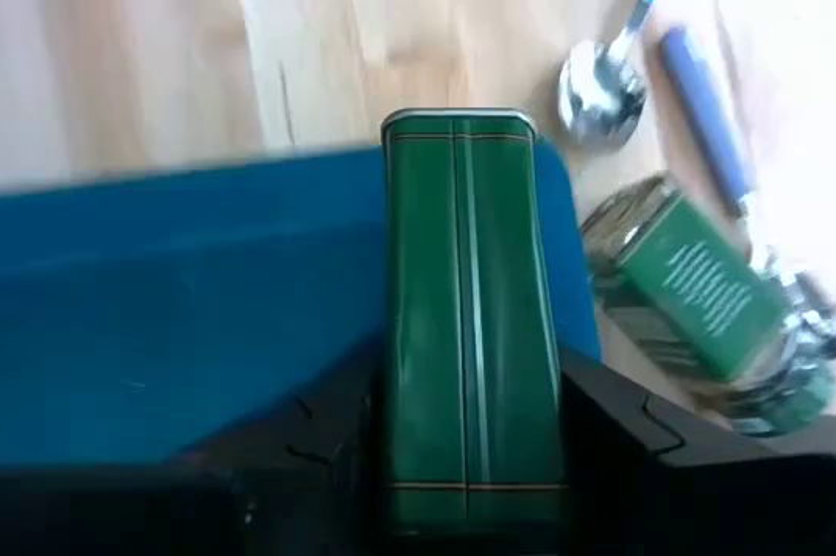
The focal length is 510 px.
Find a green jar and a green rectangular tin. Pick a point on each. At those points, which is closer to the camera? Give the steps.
Green jar: at (693, 292), depth ≈ 18.8 cm
Green rectangular tin: at (470, 276), depth ≈ 8.2 cm
Compare the depths: 8.2 < 18.8
Closer to the camera: green rectangular tin
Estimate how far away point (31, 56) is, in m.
0.20
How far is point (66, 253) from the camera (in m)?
0.19
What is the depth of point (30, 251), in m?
0.18
